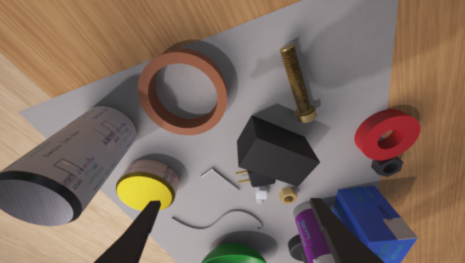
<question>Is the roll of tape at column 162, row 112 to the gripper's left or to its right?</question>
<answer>left</answer>
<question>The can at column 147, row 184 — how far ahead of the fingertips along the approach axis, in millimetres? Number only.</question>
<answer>103</answer>
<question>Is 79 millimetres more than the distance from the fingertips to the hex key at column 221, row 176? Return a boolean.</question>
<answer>false</answer>
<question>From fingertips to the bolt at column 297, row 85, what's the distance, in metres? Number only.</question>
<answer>0.14</answer>
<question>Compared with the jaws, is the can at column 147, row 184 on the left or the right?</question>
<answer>left</answer>
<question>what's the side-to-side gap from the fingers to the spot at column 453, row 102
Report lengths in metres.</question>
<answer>0.28 right</answer>
